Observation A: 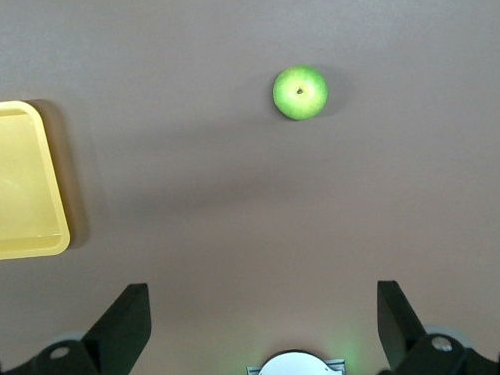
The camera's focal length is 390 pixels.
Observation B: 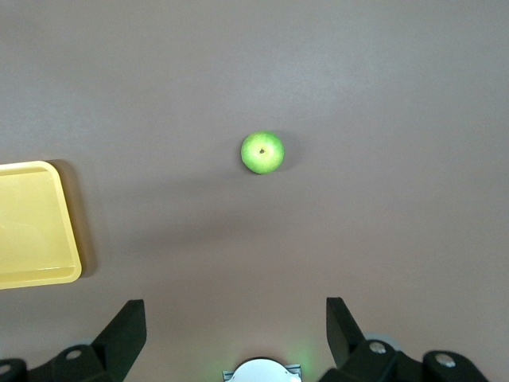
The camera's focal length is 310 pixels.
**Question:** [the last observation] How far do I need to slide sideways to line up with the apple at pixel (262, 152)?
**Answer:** 0.026 meters to the right

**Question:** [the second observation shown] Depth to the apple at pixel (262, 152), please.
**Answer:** roughly 0.548 meters

